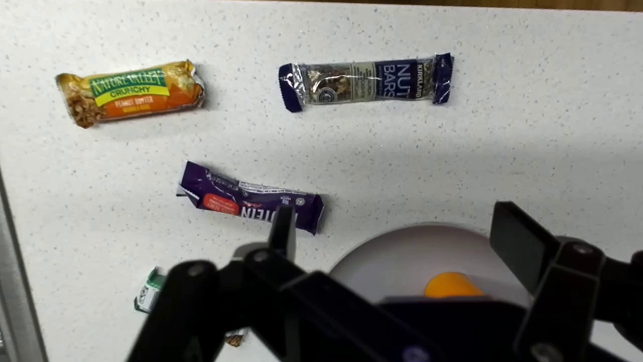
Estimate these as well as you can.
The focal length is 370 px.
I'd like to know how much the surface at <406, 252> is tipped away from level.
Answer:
3°
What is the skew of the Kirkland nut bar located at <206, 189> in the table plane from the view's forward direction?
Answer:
70°
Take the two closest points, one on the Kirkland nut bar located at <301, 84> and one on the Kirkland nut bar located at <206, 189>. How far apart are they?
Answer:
3.0in
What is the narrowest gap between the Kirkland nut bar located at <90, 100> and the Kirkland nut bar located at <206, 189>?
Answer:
2.0in
